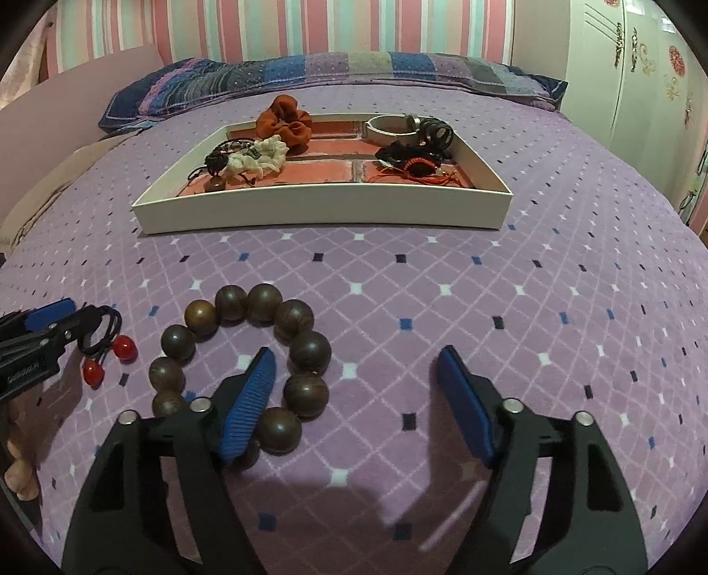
In this photo, of the white tray @ (x=319, y=208) and the patchwork pillow @ (x=332, y=71), the one closer to the camera is the white tray.
In this photo, of pixel (x=298, y=431) and pixel (x=409, y=393), the more distant one is pixel (x=409, y=393).
The segment joining the white tray @ (x=319, y=208) and pixel (x=471, y=207) has a length of 11.3 cm.
Pixel (x=128, y=229) lies at roughly 21.9 cm from the camera.
